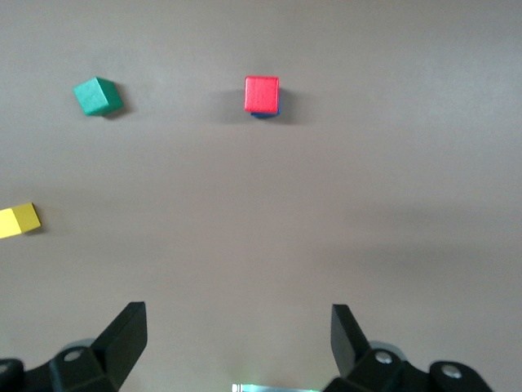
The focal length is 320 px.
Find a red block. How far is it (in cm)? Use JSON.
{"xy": [261, 93], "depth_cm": 45.7}
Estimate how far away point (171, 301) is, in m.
0.65
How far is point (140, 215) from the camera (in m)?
0.61
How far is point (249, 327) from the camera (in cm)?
64.8
